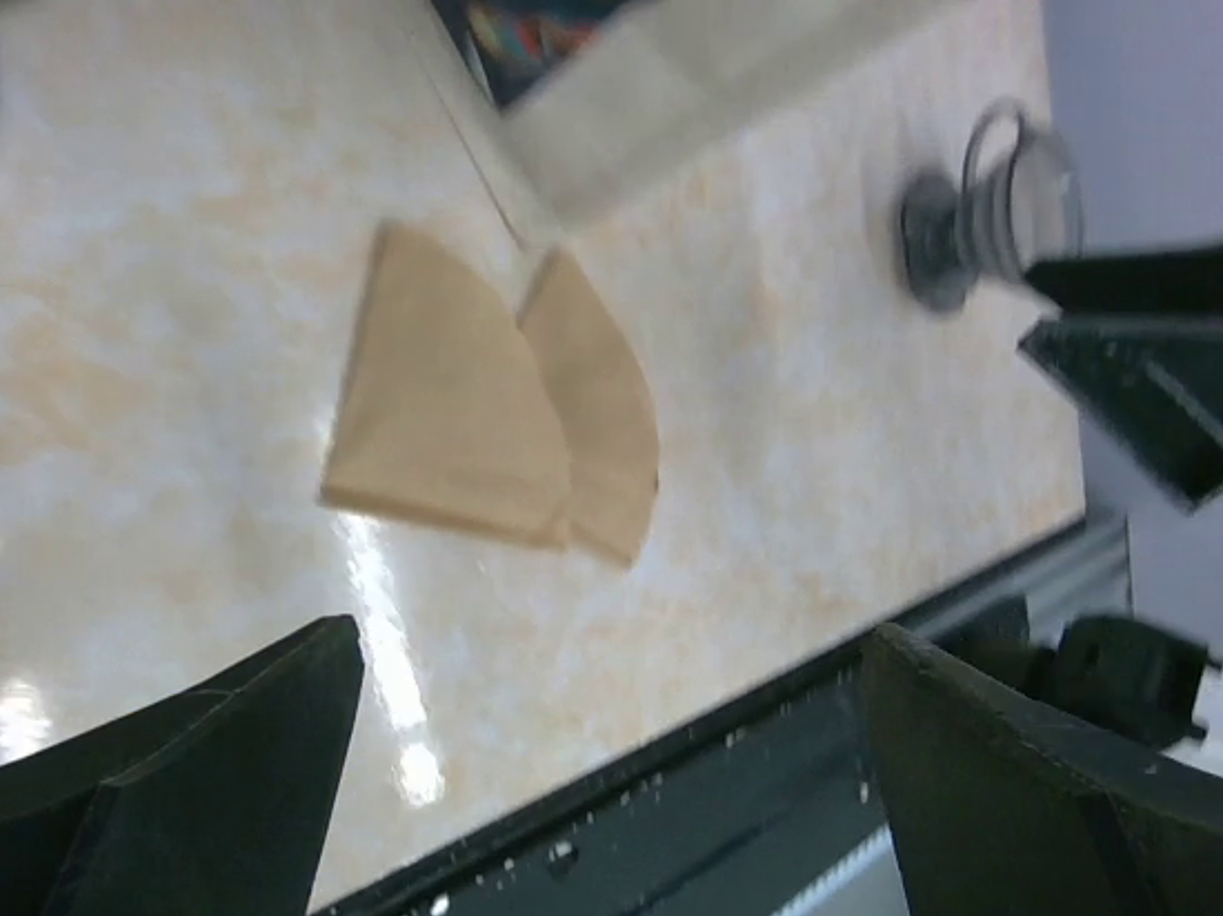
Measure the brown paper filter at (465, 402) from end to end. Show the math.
Real size ≈ 10.6 cm
Endpoints: (441, 524), (489, 287)
Size in pixels = √((489 - 441)² + (524 - 287)²) = 242 px
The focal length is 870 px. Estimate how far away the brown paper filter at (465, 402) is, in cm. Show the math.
Depth = focal length · real size / size in pixels = 870 · 10.6 / 242 = 38.1 cm
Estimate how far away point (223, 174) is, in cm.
31.2
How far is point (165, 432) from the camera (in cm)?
30.3
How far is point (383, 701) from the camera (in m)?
0.357
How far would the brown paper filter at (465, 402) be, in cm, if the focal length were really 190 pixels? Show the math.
Depth = focal length · real size / size in pixels = 190 · 10.6 / 242 = 8.3 cm
